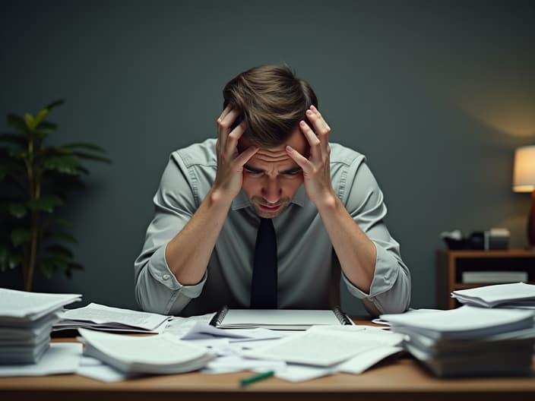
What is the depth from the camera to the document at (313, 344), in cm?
81.4
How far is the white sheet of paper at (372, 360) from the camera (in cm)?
75.0
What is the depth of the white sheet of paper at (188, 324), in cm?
110.1
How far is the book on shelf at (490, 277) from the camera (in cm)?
290.4
